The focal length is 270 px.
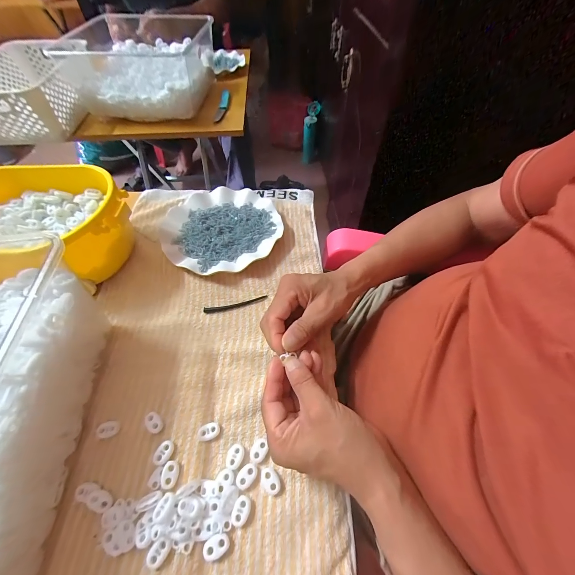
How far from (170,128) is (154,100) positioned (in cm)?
6.1

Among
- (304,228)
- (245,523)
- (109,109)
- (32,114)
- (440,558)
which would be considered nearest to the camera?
(440,558)

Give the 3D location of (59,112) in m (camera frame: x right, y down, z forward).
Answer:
(-0.496, -0.380, 0.592)

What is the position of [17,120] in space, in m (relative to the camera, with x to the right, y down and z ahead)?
(-0.576, -0.355, 0.582)

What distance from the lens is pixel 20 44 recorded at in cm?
68.6

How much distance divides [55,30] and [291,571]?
106.12 inches

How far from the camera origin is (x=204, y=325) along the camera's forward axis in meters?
0.358

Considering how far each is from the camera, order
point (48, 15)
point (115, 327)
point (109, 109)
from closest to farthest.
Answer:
point (115, 327) → point (109, 109) → point (48, 15)

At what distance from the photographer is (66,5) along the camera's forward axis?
4.879 ft

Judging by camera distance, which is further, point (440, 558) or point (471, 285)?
point (471, 285)

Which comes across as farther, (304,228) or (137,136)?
(137,136)

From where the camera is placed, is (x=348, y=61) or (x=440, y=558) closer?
(x=440, y=558)

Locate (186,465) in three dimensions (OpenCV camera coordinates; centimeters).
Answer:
(-10.0, 17.7, 27.1)

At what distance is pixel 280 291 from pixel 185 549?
0.793 ft

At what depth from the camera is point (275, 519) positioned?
0.247 metres

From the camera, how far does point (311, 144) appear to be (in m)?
1.295

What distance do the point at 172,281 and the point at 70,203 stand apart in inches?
7.73

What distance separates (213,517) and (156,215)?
17.03 inches

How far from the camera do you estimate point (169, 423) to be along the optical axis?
291mm

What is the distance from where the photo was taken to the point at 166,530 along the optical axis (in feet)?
0.774

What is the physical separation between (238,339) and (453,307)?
0.240m

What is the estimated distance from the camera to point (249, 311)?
0.369 m

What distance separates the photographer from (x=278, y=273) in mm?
391
